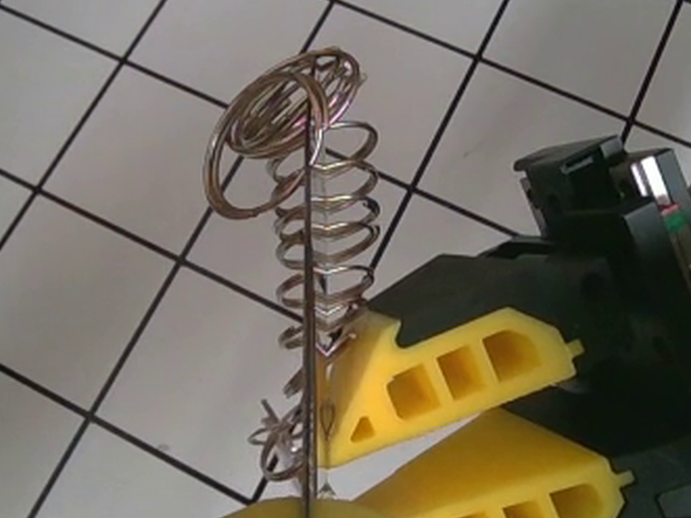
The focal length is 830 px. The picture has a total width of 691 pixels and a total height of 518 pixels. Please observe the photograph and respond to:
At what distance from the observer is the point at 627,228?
0.593 feet

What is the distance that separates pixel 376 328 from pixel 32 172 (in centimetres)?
36.5

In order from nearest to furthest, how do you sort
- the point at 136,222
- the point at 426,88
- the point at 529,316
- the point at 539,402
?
1. the point at 529,316
2. the point at 539,402
3. the point at 136,222
4. the point at 426,88

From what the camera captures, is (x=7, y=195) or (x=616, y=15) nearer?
(x=7, y=195)

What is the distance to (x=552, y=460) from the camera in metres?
0.19

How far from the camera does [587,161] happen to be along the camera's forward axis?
202mm

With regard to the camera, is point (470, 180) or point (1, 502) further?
point (470, 180)

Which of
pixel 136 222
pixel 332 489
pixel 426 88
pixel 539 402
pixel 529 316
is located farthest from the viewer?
pixel 426 88

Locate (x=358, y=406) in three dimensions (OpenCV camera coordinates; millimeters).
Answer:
(3, 33, 187)

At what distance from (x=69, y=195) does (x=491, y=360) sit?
359mm

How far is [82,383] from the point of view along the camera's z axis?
1.471ft

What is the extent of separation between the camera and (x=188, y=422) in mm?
443

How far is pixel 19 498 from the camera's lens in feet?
1.40

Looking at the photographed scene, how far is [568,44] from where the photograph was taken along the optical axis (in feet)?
1.73

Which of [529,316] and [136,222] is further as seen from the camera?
[136,222]

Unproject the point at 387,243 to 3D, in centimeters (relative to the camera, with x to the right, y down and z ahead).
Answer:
(2.4, -0.9, 48.0)

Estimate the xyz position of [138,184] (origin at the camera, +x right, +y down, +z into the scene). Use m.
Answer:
(-0.124, -0.044, 0.488)

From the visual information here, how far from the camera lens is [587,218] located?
191 millimetres

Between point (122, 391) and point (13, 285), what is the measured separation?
9.2 cm

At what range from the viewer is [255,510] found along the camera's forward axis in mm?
87

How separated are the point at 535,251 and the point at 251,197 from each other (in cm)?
29.2

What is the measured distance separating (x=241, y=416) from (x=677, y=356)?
298 mm

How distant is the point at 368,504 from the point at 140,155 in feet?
1.12
